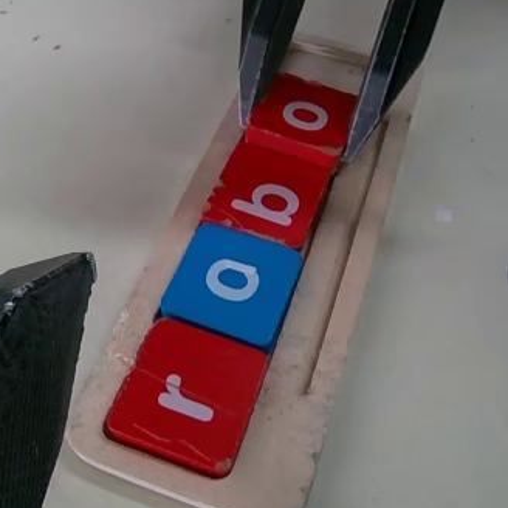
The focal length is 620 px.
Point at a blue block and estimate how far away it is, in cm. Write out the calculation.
Location: (236, 279)
Opposite edges: (180, 266), (288, 302)
Apparent size = sqrt((288 - 180)^2 + (302 - 266)^2) = 114 px
Actual size: about 3.2 cm
Depth = focal length * actual size / apparent size = 620 * 3.2 / 114 = 17.4 cm
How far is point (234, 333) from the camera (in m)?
0.159
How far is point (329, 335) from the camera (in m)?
0.164
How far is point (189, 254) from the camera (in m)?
0.173
